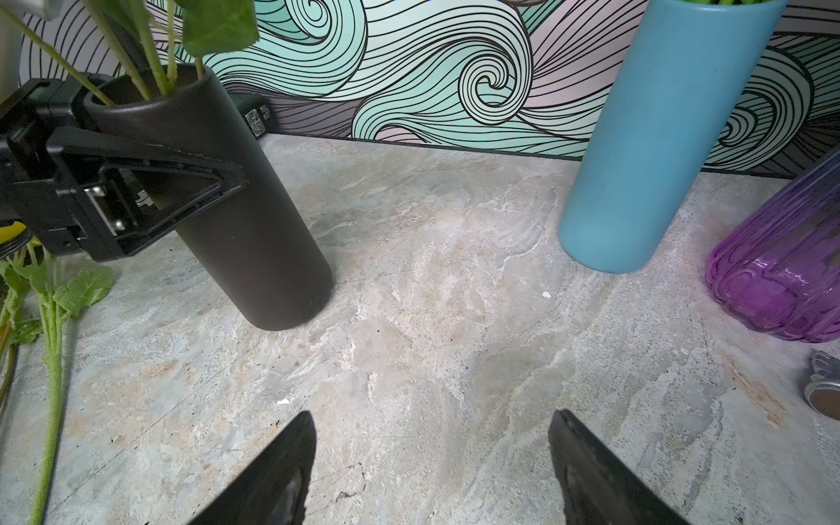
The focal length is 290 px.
If you cut out the purple vase near (774, 267) and the long green stem near (115, 44) and pasted them in a row reversing their left-to-right order, which would be leftmost, the purple vase near (774, 267) or the long green stem near (115, 44)?
The purple vase
If the photo were cut vertically halfway between the purple vase near (774, 267) and the black vase near (249, 239), would the black vase near (249, 239) be on the left or right piece?
Left
Suppose this photo were printed on window glass so it reads correctly from indoors. Seen from indoors, is the black vase near (249, 239) to the left or right of the long green stem near (115, 44)?
Right
If the items were listed from top to bottom as they appear in the image, would the blue vase near (698, 46) come after the purple vase near (774, 267)?
No
If the blue vase near (698, 46) were moved across to the opposite side of the gripper, which way would it go in the image, right or left?
Left
Does the purple vase near (774, 267) fail to be nearer the camera than the long green stem near (115, 44)?
Yes
